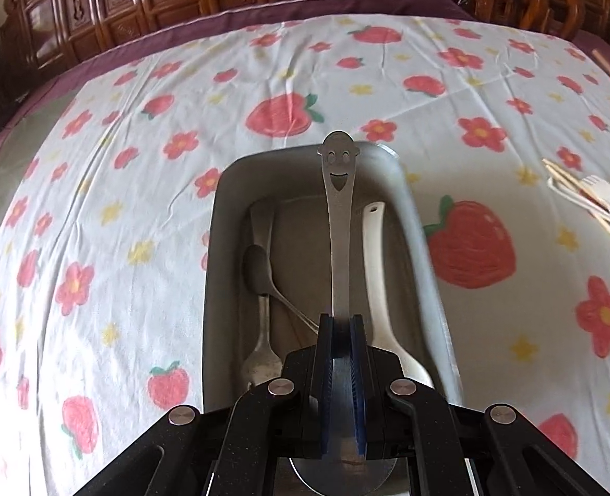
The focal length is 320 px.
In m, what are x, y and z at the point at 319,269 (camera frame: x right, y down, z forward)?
(0.010, 0.015, 0.222)

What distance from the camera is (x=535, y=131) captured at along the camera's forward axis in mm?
271

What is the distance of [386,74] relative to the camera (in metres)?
0.343

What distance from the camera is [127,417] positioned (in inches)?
7.22

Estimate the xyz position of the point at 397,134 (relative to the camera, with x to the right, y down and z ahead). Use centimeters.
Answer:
(8.6, -10.9, 28.3)

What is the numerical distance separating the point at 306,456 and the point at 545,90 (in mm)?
493

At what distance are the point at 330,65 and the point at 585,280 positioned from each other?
37.5 cm

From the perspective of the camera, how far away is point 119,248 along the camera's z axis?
0.259 m

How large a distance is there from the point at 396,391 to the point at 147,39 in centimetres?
126.5

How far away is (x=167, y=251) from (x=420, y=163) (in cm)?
22.8

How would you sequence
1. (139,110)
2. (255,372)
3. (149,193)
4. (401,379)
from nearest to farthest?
(401,379) → (255,372) → (149,193) → (139,110)

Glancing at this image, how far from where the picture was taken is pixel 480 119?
0.940 ft

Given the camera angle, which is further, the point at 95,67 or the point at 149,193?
the point at 95,67

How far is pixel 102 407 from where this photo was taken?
18.8 centimetres

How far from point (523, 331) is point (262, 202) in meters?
0.214

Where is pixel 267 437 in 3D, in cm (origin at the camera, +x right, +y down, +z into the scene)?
(-1.0, 4.3, 6.4)

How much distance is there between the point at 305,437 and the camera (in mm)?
68

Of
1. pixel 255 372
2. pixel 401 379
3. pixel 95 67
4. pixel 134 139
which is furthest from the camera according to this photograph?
pixel 95 67

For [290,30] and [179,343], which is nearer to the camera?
[179,343]

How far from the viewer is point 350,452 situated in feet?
0.311

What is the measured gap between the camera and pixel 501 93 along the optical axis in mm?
309

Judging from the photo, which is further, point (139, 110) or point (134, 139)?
point (139, 110)

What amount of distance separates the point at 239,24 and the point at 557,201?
3.088 feet
